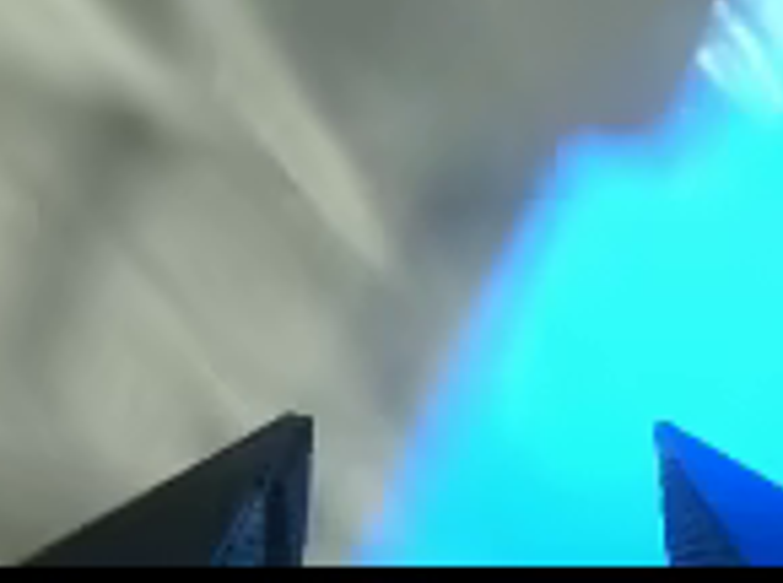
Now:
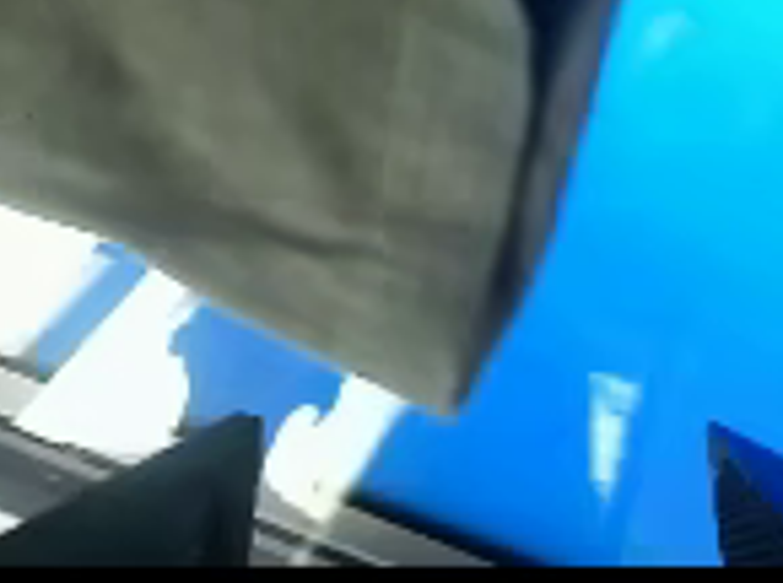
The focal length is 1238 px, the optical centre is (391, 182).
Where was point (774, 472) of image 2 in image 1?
on the gripper
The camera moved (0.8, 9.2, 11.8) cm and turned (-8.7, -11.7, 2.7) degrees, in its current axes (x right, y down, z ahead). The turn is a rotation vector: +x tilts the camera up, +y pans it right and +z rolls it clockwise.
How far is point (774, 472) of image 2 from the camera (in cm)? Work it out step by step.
Match in image 1: it moves with the camera, so can't triangulate
Depth ≈ 14.2 cm
